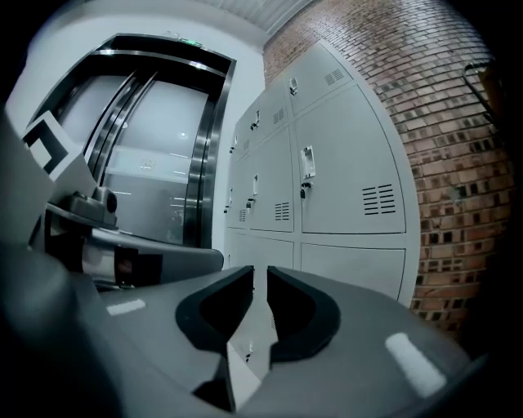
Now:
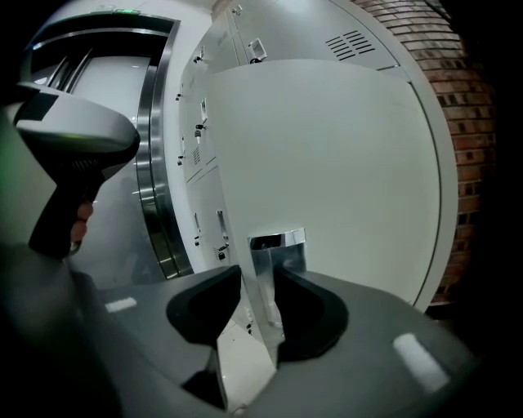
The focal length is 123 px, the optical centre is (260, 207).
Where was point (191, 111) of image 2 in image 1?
[243, 174]
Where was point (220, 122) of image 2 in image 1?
[268, 207]
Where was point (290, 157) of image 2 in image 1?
[312, 266]
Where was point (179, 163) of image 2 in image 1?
[224, 211]
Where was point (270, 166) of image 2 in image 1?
[299, 264]
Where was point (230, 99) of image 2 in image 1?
[279, 194]
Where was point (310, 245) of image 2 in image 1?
hidden
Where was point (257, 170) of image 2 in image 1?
[289, 260]
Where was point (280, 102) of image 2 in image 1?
[315, 227]
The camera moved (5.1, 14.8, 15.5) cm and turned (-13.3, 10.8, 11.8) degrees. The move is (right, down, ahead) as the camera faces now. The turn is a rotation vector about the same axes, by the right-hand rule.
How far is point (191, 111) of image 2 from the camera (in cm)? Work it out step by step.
Match in image 1: (243, 174)
Lens distortion: too large to triangulate
Depth by eye ≈ 45.4 cm
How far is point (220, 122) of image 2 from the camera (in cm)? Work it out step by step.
Match in image 1: (268, 207)
Lens distortion: too large to triangulate
Depth by eye ≈ 32.0 cm
